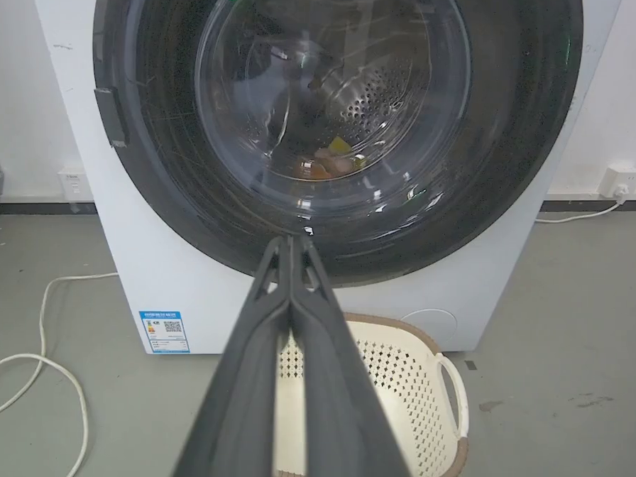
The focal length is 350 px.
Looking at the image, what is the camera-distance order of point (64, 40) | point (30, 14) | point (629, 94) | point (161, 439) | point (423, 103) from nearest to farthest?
point (64, 40) → point (423, 103) → point (161, 439) → point (30, 14) → point (629, 94)

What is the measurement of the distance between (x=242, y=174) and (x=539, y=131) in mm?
350

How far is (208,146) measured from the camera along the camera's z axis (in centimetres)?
42.0

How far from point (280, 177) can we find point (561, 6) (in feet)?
1.146

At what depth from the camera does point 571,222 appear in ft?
3.677

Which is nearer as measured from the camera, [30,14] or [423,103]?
[423,103]

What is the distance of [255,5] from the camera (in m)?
0.354

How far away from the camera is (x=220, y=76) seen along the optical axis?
0.392 metres

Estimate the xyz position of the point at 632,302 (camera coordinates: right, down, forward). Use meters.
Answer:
(0.739, 0.151, 0.839)

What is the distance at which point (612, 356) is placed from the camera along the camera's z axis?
71.3 centimetres

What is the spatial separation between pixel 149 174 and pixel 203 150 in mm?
69

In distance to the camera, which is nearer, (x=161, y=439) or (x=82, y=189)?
(x=161, y=439)

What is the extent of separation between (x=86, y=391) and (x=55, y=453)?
0.105 metres

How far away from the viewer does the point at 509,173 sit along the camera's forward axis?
0.408 m

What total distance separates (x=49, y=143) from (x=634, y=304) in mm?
1596

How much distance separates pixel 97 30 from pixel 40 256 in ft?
2.744

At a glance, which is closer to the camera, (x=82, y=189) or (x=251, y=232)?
(x=251, y=232)

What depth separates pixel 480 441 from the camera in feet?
1.873

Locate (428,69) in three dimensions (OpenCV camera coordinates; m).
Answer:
(0.132, -0.202, 0.414)

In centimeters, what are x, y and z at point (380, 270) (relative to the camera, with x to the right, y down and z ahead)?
(8.3, 4.3, 47.7)

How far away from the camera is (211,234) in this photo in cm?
44.2

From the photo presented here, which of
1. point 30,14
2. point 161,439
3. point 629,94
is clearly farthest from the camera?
point 629,94

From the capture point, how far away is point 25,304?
0.751 metres
